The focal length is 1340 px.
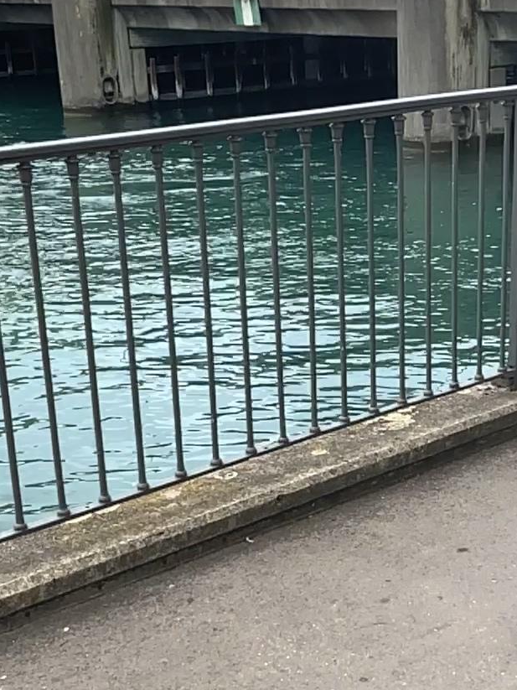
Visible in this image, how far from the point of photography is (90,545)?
11.8 ft

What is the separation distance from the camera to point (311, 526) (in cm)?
384

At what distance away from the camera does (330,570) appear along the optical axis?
3534mm

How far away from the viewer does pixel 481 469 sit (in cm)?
421

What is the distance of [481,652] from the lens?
10.0 feet

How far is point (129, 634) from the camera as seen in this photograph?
3.26 meters
